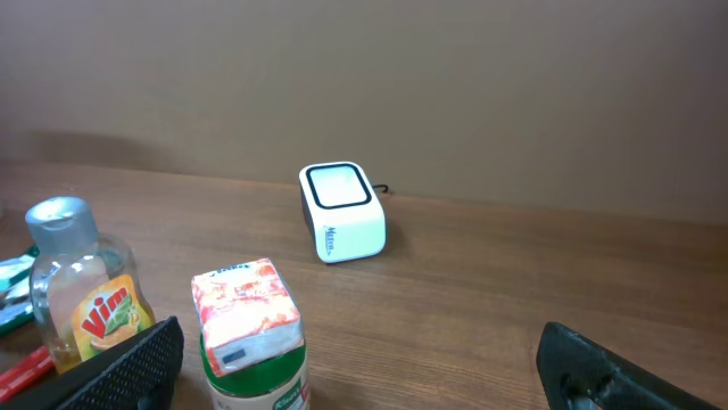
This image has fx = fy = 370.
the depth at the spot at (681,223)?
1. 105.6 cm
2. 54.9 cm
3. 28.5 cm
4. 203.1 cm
2
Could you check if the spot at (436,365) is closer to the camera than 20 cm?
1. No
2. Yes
1
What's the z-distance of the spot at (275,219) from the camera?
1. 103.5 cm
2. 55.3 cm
2
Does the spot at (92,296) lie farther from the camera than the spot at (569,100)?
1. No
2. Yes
1
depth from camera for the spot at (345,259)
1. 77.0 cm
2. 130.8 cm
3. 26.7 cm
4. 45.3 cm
4
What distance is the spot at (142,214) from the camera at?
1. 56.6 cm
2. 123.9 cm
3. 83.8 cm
1
